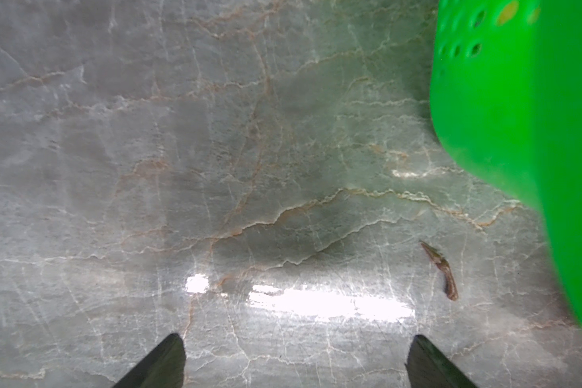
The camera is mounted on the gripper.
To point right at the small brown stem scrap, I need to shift 68 mm to the right and 8 mm up.
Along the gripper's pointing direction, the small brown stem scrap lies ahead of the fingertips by 39 mm.
